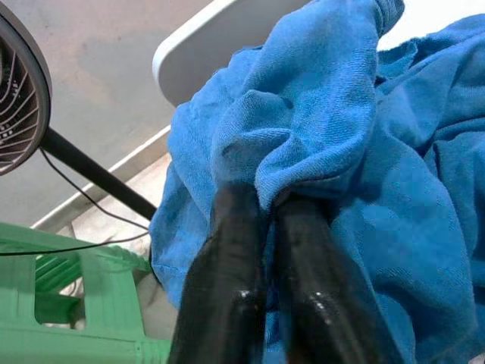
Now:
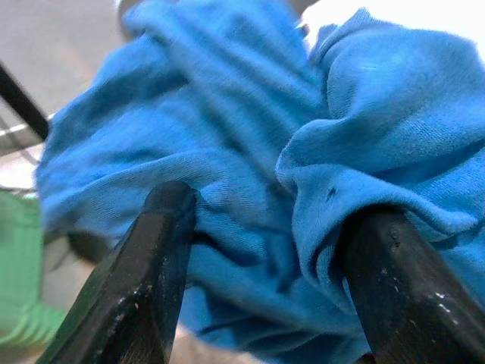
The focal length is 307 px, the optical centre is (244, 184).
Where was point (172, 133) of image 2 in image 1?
hidden
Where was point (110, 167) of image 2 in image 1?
hidden
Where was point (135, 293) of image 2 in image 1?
on the gripper
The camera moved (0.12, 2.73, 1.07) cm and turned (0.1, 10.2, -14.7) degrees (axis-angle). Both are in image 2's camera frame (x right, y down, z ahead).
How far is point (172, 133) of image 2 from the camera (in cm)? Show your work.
Same point in image 1: hidden, so can't triangulate
Estimated depth ≈ 10.8 cm
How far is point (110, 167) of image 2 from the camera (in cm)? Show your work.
Same point in image 1: hidden, so can't triangulate
Estimated depth ≈ 11.3 cm
